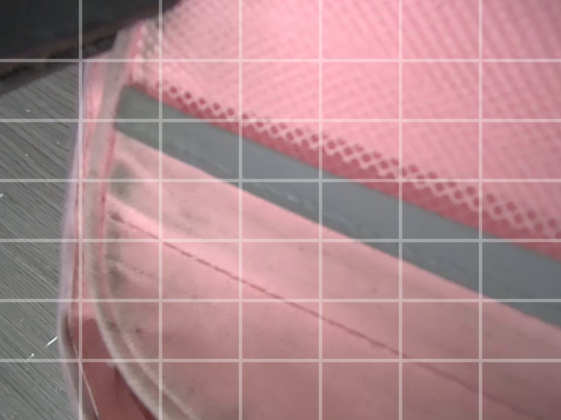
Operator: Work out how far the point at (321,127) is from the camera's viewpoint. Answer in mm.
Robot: 68 mm
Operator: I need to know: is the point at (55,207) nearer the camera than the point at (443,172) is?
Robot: no
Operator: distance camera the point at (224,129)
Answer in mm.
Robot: 73 mm
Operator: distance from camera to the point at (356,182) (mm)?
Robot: 68 mm
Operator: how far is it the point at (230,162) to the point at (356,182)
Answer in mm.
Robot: 24 mm
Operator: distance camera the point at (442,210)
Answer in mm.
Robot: 65 mm
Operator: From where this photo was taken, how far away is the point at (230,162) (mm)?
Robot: 73 mm
